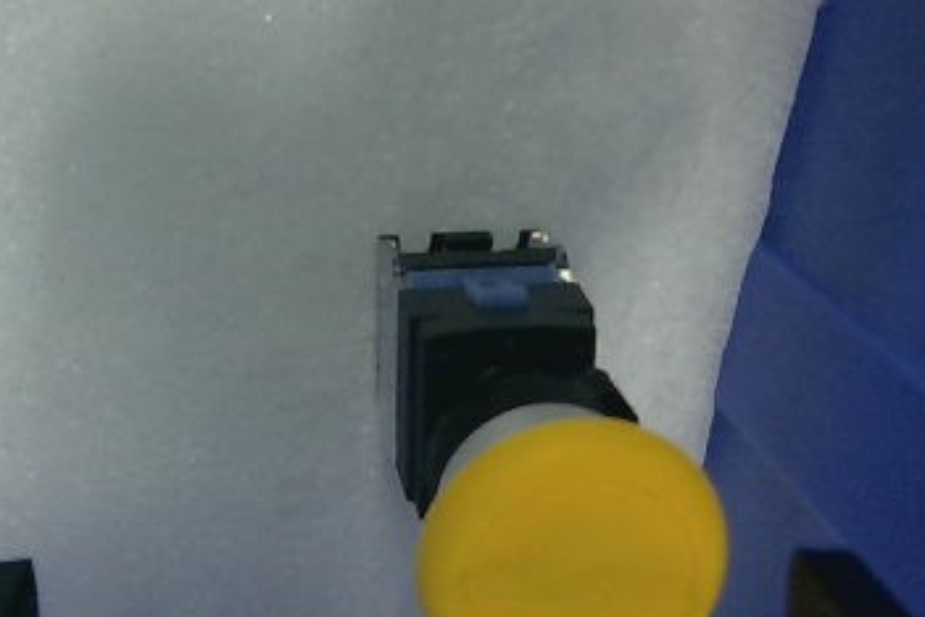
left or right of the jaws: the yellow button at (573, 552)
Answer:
Right.
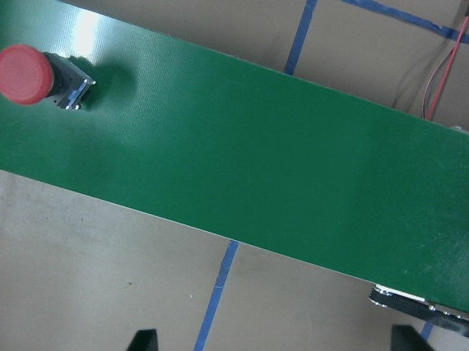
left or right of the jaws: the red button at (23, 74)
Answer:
Left.
